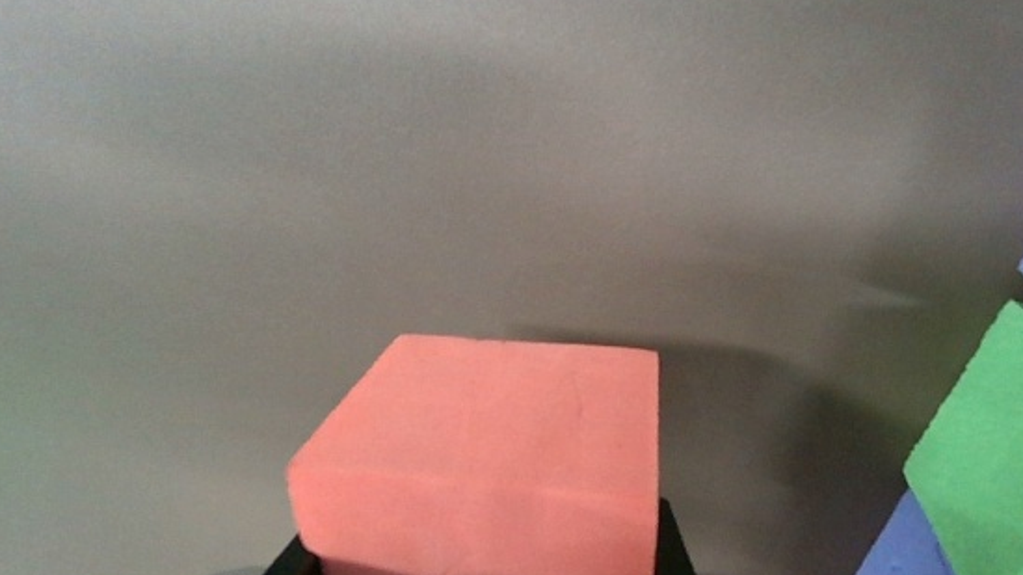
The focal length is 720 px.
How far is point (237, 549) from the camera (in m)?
0.272
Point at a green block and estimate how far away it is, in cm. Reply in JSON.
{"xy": [1016, 471], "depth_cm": 16.6}
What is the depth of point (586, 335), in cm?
21.6
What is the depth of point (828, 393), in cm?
20.9
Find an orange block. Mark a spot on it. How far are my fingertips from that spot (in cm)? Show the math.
Where the fingertips would meet: pixel (496, 552), depth: about 16.4 cm
Orange block: pixel (475, 490), depth: about 11.8 cm
Ahead = object depth - fingertip depth = 11.8 - 16.4 = -4.6 cm
Right of the fingertips: about -0.1 cm
Down from the fingertips: about -2.8 cm
Distance = sqrt(ahead^2 + right^2 + down^2) = sqrt((-4.6)^2 + (-0.1)^2 + (-2.8)^2) = 5.4 cm
